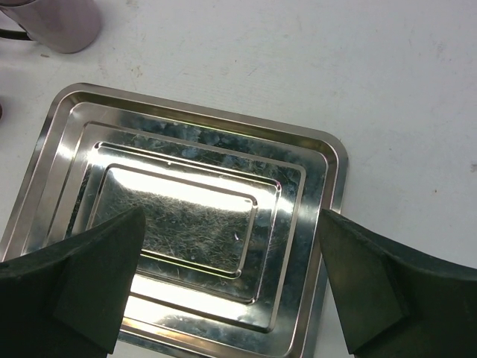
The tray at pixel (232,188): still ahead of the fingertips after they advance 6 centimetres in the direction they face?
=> Yes.
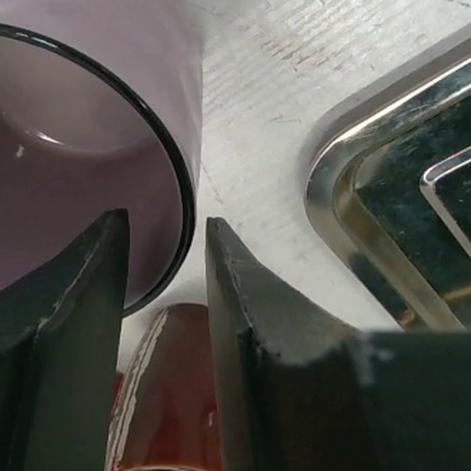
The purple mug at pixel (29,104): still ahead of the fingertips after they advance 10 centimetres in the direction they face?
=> No.
